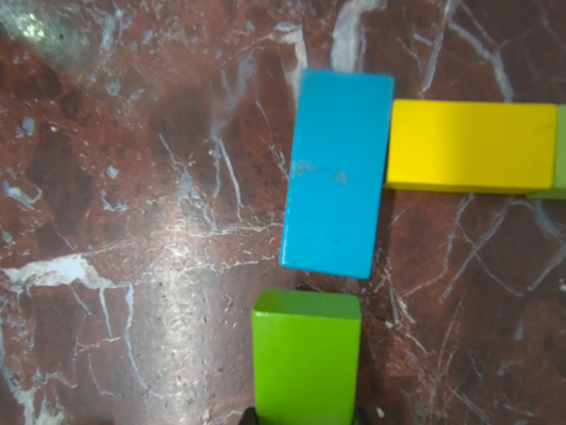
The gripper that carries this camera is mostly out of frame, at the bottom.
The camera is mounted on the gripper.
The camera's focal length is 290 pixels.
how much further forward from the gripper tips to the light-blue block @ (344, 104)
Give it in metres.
0.038 m
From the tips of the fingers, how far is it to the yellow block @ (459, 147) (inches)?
3.8 in
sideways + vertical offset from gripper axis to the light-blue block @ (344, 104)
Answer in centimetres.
right 1.2 cm, then up 8.7 cm
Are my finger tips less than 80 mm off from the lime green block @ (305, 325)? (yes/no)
yes
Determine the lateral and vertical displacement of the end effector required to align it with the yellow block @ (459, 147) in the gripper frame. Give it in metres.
right 0.048 m, then up 0.075 m
